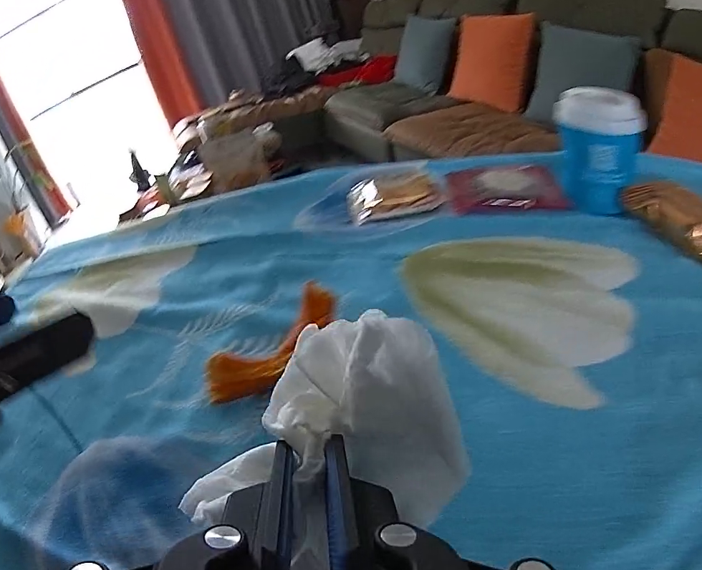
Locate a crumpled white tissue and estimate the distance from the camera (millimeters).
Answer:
(373, 380), 114 millimeters

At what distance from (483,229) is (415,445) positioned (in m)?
0.19

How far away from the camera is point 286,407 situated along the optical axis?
0.395 feet

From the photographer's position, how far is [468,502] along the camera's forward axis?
13.2 cm

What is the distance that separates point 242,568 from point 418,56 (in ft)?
7.62

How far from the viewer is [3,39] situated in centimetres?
248.1

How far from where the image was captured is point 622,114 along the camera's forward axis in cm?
22.7

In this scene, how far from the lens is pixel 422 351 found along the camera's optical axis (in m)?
0.12

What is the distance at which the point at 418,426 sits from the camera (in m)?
0.11

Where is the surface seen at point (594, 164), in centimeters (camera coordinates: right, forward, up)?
(15.8, 24.8, 8.3)

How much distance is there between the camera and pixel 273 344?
21.8 centimetres

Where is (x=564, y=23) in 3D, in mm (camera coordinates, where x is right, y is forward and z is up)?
(831, 1321, 1023)

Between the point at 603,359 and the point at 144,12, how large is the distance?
3.90 meters

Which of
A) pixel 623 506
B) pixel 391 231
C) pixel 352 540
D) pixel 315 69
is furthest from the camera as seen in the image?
pixel 315 69

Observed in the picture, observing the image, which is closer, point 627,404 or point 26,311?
point 627,404

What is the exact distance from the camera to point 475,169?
32.9cm

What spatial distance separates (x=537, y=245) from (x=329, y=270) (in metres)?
0.13

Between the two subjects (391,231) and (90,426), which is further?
(391,231)
